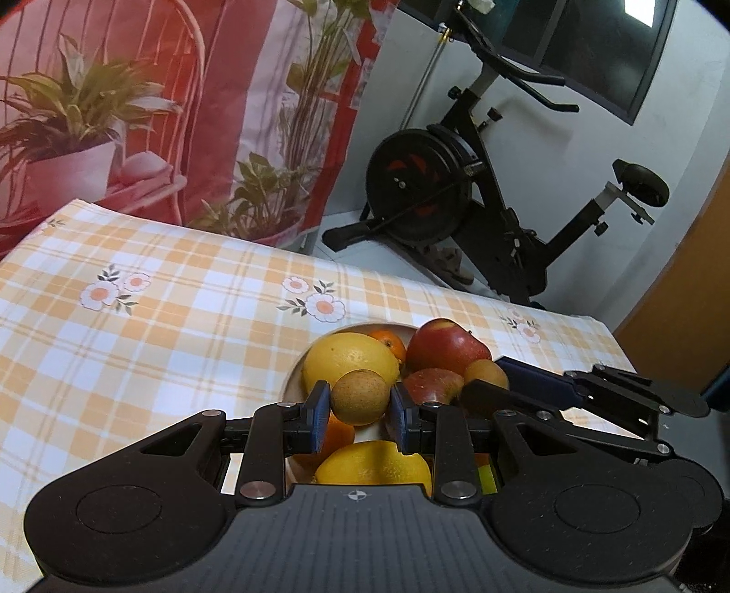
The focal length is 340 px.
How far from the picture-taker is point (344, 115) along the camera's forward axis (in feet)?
2.507

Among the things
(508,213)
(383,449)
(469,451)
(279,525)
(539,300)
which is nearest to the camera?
(279,525)

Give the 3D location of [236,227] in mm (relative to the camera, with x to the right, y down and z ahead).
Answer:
(-268, -180, 712)

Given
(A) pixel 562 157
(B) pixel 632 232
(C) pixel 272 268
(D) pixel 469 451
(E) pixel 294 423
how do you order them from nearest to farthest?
1. (D) pixel 469 451
2. (E) pixel 294 423
3. (C) pixel 272 268
4. (B) pixel 632 232
5. (A) pixel 562 157

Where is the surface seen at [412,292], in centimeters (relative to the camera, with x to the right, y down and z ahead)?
(6.4, -1.9, 39.2)

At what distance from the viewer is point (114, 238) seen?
29.5 centimetres

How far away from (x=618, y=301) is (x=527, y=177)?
2.069ft

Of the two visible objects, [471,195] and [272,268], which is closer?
[272,268]

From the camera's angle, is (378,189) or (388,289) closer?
(388,289)

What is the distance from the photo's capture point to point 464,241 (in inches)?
48.55

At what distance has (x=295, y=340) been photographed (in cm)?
28.1

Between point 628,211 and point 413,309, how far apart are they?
1.193m

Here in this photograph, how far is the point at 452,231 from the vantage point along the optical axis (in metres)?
1.233

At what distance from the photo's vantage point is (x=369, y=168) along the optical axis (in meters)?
1.374

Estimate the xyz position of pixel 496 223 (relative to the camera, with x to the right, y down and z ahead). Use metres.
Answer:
(0.489, -0.300, 1.108)

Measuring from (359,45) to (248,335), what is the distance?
74.2 centimetres

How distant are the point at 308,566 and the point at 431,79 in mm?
1698

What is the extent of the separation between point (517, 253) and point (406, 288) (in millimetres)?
855

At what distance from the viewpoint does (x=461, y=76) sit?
1.210 meters

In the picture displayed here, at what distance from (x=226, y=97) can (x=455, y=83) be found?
47.49 inches

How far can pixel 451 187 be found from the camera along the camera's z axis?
3.781 feet

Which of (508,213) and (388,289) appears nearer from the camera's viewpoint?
(388,289)

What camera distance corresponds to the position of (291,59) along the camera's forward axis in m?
0.521
